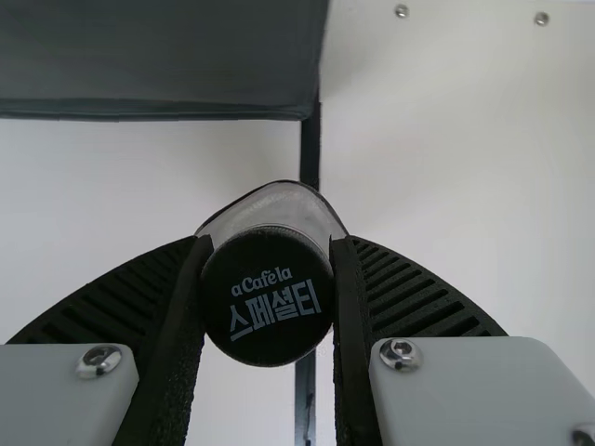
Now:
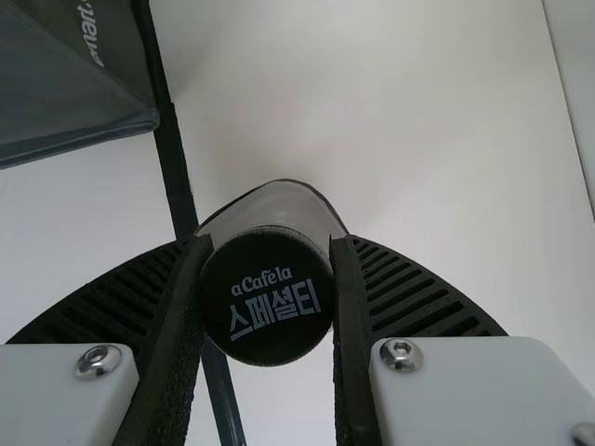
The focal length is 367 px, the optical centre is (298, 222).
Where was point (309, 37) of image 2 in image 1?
[440, 80]
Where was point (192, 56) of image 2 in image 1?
[345, 70]
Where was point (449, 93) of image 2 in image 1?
[540, 153]
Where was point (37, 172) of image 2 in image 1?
[197, 129]
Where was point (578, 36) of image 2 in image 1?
out of view
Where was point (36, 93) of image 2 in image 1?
[262, 71]
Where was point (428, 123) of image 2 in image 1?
[519, 172]
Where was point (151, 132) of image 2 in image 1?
[298, 121]
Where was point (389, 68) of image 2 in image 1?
[497, 121]
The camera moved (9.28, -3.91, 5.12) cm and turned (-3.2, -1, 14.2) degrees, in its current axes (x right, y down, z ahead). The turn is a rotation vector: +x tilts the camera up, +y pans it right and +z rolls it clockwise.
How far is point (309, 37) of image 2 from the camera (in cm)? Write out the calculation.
Match in image 1: (440, 80)
Lens distortion: small
Corrected for the turn = (440, 80) rotated by (3.2, 1, -14.2) degrees = (408, 22)
Parallax in x = 408 - 309 = 99 px
Pixels from centre = 408 - 298 = 110 px
Depth = (focal length * move right - pixels from centre * move ahead) / parallax = (367 * 9.28 - 110 * 5.12) / 99 = (3405.76 - 563.2) / 99 = 2842.56 / 99 = 28.7 cm
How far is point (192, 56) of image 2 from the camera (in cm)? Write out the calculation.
Match in image 1: (345, 70)
Lens distortion: small
Corrected for the turn = (345, 70) rotated by (3.2, 1, -14.2) degrees = (310, 37)
Parallax in x = 310 - 192 = 118 px
Pixels from centre = 310 - 298 = 12 px
Depth = (focal length * move right - pixels from centre * move ahead) / parallax = (367 * 9.28 - 12 * 5.12) / 118 = (3405.76 - 61.44) / 118 = 3344.32 / 118 = 28.3 cm
